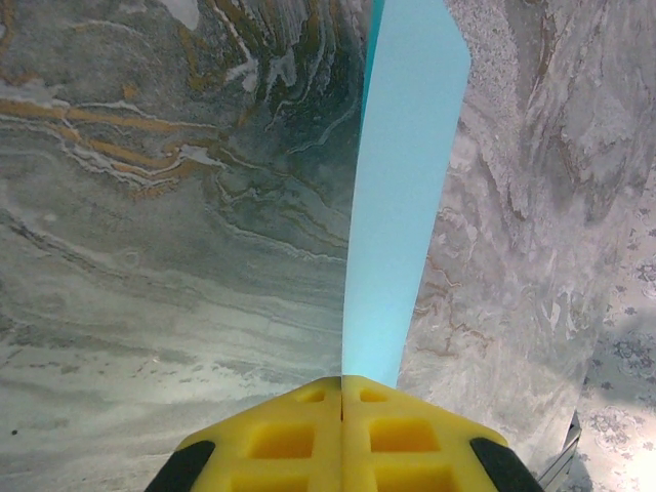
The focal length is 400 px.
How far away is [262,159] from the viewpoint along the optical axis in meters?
0.104

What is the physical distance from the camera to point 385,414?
0.071m

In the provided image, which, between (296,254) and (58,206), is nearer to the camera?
(58,206)

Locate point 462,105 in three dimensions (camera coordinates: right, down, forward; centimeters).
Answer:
(5.3, -5.8, 16.3)

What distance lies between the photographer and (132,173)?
0.083 meters

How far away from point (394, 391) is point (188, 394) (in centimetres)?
5.8

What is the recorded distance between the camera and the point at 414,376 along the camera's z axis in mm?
191

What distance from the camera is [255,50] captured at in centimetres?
9.6

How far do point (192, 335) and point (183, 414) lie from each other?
0.023 metres

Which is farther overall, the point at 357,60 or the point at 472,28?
the point at 472,28

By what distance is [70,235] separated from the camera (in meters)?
0.078

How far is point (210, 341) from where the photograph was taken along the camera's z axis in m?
0.107

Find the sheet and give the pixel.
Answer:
(400, 205)

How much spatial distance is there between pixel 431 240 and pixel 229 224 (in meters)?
0.097

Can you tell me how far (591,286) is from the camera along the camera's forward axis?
41.4 cm

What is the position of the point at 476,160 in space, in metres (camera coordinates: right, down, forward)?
(0.065, -0.039, 0.182)

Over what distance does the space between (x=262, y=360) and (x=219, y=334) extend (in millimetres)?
19

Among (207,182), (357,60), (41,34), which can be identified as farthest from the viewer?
(357,60)
